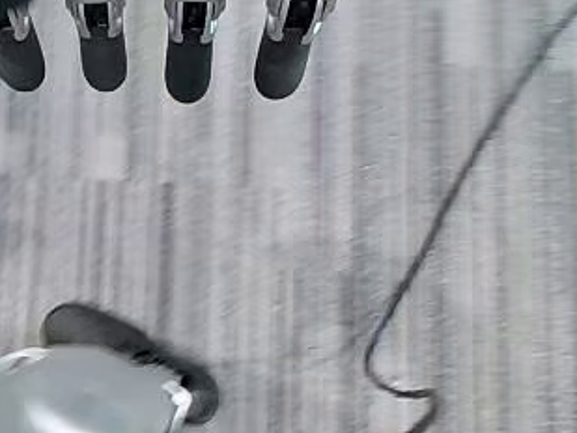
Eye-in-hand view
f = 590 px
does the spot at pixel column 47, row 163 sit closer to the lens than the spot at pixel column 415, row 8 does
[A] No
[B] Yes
B

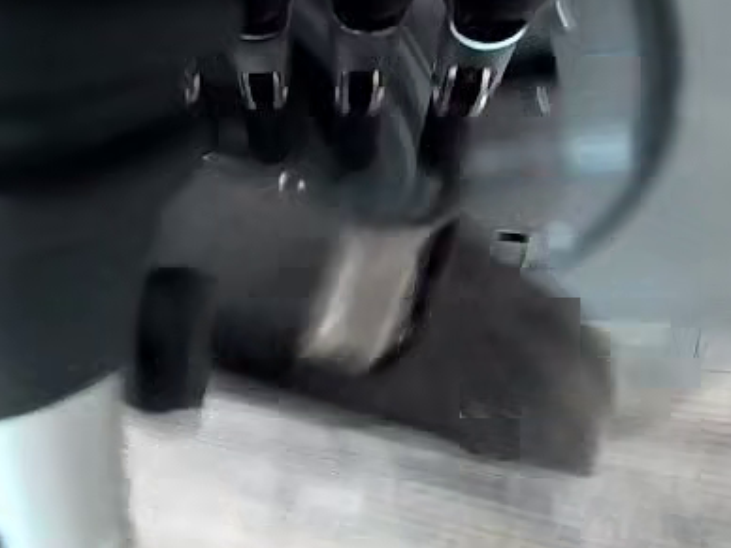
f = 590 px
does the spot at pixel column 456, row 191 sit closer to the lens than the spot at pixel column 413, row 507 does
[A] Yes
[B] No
A

